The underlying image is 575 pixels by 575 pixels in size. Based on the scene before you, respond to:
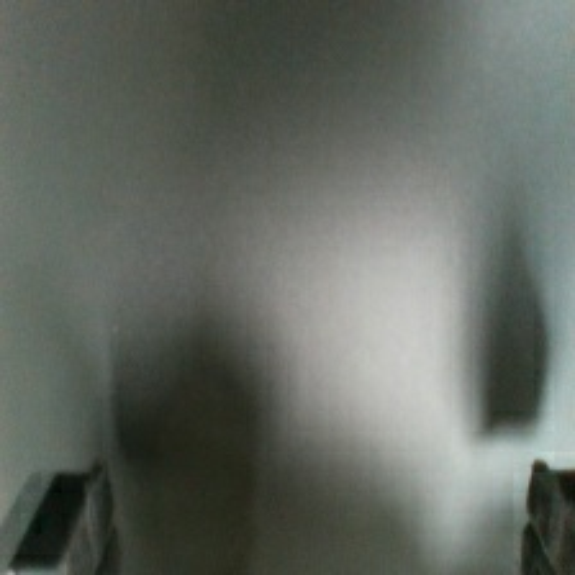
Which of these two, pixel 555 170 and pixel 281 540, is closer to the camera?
pixel 555 170

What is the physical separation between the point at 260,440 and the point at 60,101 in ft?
0.17

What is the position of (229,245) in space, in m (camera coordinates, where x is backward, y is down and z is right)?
(-0.077, -0.004, -0.012)

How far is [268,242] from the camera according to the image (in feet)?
0.25

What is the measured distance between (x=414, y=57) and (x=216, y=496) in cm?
6.6

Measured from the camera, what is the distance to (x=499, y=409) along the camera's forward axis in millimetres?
87

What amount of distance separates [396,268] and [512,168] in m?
0.02

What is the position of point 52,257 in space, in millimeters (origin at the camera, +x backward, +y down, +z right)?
(-77, -3, -45)

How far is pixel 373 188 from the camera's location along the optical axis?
0.07 meters

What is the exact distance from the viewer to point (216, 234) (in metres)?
0.08

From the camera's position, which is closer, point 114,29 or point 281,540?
point 114,29

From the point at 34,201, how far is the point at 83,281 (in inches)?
0.45

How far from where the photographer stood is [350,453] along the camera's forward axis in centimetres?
8.9

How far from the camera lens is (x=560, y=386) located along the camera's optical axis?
8.6 centimetres

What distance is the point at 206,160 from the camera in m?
0.07

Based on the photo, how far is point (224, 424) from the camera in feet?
0.28

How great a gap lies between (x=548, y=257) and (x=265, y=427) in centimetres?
6.0

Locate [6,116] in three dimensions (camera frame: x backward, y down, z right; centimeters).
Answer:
(-7.0, -1.6, -5.0)

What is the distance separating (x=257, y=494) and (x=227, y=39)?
0.06 metres

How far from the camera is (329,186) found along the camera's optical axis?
0.245ft
